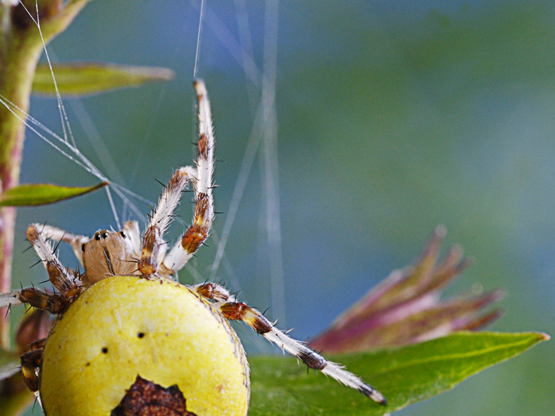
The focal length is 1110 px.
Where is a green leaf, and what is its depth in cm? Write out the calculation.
Location: (382, 371)
Opposite edges: (249, 414), (547, 337)
Apparent span = √((547 − 249)² + (414 − 337)²) = 308 px
Physical span ≈ 1.9 cm
Distance = focal length × physical span ÷ apparent span = 1110 × 1.9 ÷ 308 = 6.8 cm
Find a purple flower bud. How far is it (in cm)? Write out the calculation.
Location: (411, 306)
Opposite edges: (310, 344), (498, 289)
Apparent span = √((498 − 310)² + (344 − 289)²) = 196 px
Physical span ≈ 1.5 cm
Distance = focal length × physical span ÷ apparent span = 1110 × 1.5 ÷ 196 = 8.5 cm
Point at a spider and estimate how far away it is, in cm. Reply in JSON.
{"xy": [145, 346], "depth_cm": 6.4}
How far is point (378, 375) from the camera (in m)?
0.069
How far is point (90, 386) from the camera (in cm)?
6.4
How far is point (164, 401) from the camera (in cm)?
6.4
